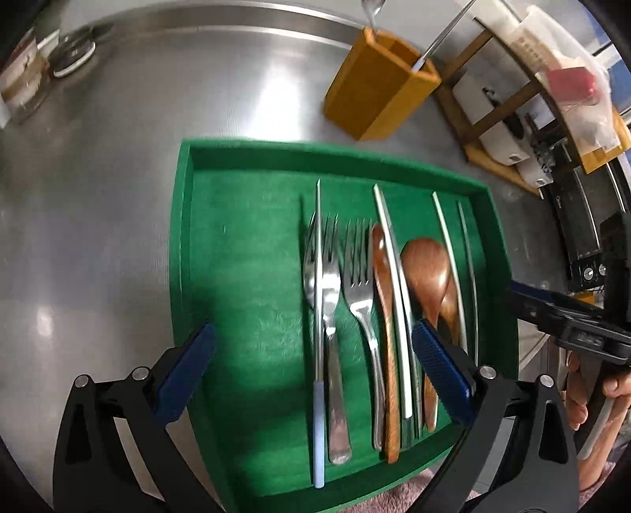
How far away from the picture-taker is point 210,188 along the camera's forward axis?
0.16 metres

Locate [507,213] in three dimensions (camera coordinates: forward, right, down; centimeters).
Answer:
(33.0, 34.2, -7.4)

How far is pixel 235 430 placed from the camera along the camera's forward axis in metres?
0.12

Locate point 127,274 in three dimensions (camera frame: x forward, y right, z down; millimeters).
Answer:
(132, -131, 14)

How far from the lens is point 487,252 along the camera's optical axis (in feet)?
0.80

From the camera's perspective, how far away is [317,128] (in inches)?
8.63

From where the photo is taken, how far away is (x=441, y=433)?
0.17 m

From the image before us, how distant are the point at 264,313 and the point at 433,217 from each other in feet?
0.62

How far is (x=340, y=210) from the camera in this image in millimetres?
190

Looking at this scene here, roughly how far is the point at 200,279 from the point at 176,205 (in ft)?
0.17

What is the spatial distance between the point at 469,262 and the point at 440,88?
368 mm

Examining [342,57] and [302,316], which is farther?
[342,57]

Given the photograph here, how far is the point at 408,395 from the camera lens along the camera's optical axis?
0.16 m

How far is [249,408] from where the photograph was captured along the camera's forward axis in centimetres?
13.1

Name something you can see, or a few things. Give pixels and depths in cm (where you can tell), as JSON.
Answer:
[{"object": "slim wooden spoon", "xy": [385, 315], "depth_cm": 17.2}, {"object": "steel bench", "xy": [99, 177]}, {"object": "green tray", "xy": [185, 221]}, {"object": "wooden shelf", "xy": [503, 112]}]

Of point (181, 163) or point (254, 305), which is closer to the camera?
point (181, 163)

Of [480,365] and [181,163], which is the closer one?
[181,163]

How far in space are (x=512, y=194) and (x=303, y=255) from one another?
1.545 feet
